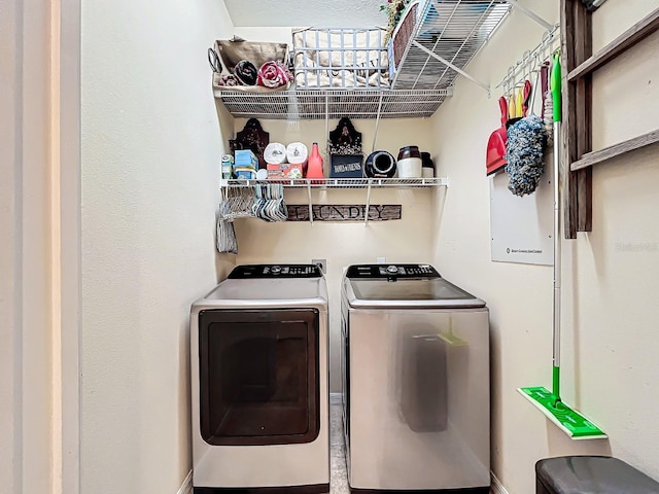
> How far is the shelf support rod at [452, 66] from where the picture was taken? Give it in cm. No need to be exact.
~207 cm
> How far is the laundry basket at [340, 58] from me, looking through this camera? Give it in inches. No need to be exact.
~96 in
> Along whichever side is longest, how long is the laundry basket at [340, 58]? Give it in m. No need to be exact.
~0.52 m
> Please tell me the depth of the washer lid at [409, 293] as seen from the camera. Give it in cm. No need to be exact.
~221 cm
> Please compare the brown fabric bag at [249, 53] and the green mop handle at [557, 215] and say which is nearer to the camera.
The green mop handle
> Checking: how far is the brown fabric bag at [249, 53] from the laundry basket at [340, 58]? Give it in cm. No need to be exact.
~52 cm
